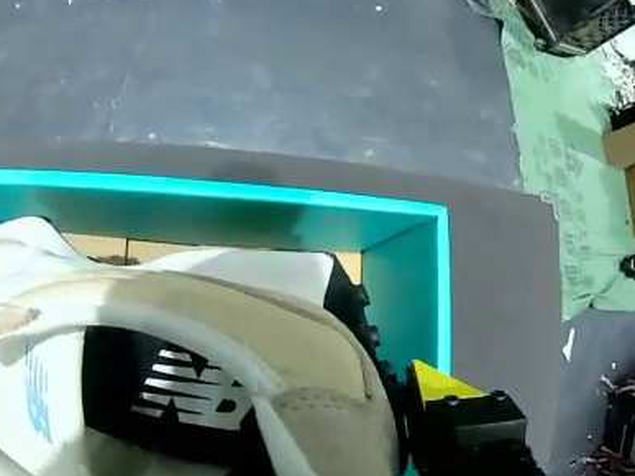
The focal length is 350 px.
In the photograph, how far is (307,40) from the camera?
123.0cm

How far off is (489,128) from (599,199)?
0.831 meters

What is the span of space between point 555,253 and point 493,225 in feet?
0.379

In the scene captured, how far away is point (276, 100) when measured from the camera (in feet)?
3.839

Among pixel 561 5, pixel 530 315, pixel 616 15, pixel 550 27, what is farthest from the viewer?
pixel 550 27

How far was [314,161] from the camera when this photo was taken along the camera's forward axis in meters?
0.329

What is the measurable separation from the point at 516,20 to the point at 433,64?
87.1 cm

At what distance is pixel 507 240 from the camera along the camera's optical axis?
362mm

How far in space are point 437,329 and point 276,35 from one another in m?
1.356

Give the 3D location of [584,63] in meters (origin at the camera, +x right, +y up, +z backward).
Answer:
(1.761, 1.235, -1.633)

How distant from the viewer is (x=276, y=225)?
0.219 m

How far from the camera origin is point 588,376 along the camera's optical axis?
1.242 metres

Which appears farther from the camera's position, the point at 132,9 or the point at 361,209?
the point at 132,9

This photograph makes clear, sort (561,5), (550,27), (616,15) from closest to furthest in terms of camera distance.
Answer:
(616,15) < (561,5) < (550,27)

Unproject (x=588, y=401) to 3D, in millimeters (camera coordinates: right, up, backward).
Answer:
(1328, -857, -1223)

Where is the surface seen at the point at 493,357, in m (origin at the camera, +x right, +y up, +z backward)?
(0.191, -0.135, -0.336)

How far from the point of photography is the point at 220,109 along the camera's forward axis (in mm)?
1127

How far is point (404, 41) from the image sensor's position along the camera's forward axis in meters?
1.321

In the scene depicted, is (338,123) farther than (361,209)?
Yes

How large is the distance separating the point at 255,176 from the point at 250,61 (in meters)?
1.064

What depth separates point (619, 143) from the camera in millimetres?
1430

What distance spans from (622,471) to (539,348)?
5.875 feet
